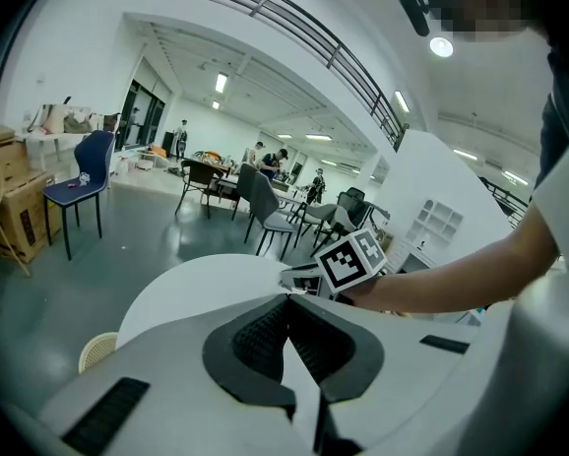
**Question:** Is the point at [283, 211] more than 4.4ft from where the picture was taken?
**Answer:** Yes

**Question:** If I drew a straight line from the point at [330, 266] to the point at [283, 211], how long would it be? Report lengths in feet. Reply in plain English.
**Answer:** It comes to 9.6ft.

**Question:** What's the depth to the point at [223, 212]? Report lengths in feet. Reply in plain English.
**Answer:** That's 7.4ft.

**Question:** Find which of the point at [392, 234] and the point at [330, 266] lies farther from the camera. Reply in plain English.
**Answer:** The more distant is the point at [392, 234].

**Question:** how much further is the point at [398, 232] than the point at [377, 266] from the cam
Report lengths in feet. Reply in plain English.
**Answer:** Just about 10.2ft.

